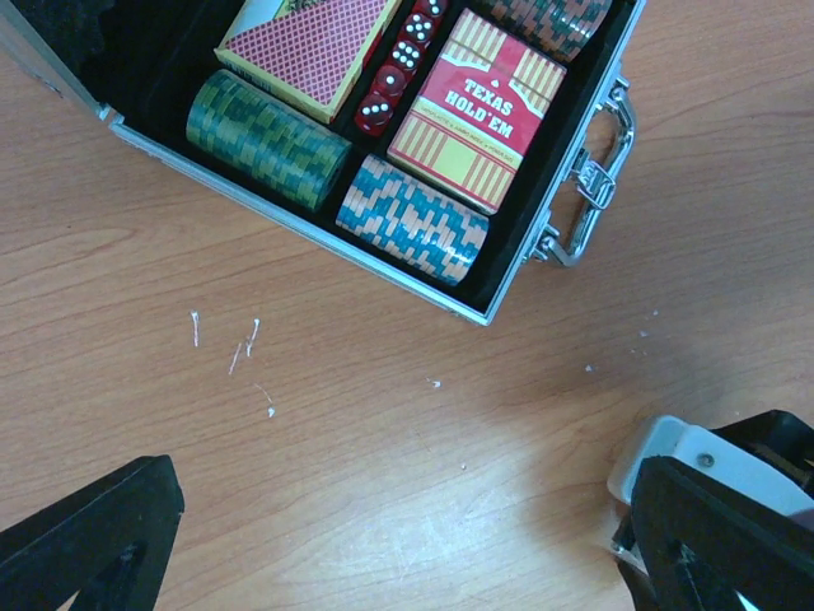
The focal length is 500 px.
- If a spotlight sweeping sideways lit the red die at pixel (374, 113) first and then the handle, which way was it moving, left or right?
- right
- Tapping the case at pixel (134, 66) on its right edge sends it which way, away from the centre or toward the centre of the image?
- away from the centre
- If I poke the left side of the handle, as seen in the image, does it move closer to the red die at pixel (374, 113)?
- no
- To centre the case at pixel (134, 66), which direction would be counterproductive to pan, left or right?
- right
